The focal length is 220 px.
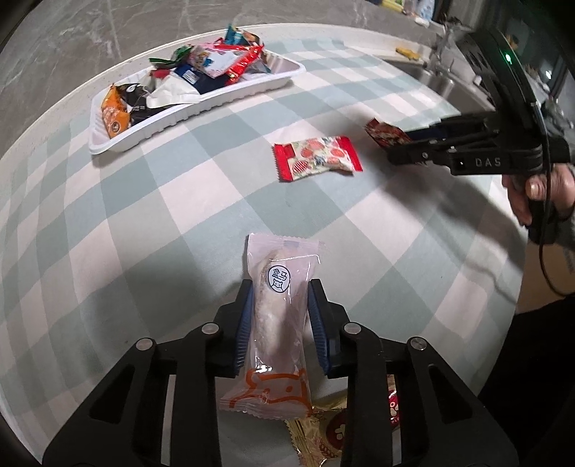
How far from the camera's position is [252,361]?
0.314 feet

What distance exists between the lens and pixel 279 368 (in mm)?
95

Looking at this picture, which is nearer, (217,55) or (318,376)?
(318,376)

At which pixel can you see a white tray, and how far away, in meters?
[151, 131], 0.195 meters

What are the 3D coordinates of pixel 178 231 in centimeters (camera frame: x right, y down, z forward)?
(-7.6, -0.2, 14.9)

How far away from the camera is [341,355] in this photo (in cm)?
6.7

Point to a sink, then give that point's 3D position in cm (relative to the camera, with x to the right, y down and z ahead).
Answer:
(431, 75), at (76.2, -80.3, 70.0)

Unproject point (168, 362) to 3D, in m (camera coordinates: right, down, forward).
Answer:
(-0.040, 0.046, 0.061)

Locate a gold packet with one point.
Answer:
(323, 431)

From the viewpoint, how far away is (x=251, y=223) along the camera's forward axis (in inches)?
6.21

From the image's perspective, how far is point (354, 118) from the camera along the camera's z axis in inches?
9.54

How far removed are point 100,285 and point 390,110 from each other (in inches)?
16.26

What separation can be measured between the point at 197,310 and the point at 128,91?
30.2 cm

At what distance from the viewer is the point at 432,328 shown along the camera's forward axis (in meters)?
0.129

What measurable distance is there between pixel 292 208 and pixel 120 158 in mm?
199

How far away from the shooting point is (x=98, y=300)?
4.61 inches

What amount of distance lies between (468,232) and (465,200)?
2.03 inches

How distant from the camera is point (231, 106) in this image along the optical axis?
0.770 feet

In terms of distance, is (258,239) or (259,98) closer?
(258,239)

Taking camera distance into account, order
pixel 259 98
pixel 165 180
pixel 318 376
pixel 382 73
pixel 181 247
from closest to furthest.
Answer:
pixel 318 376 → pixel 181 247 → pixel 165 180 → pixel 259 98 → pixel 382 73
